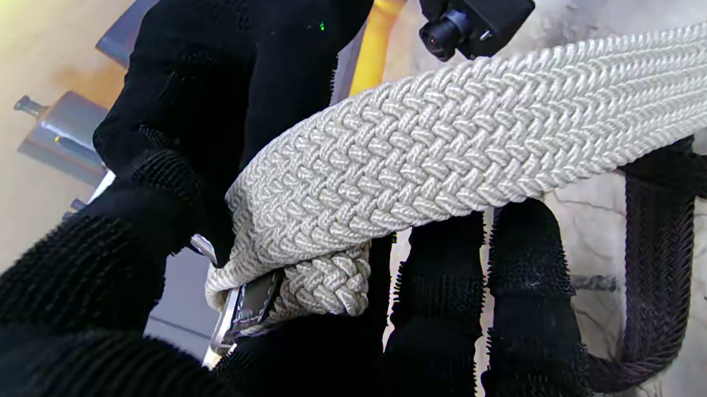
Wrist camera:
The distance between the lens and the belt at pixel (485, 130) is 84 mm.
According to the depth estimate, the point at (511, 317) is 105 mm from the camera.
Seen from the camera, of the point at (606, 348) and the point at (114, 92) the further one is the point at (114, 92).
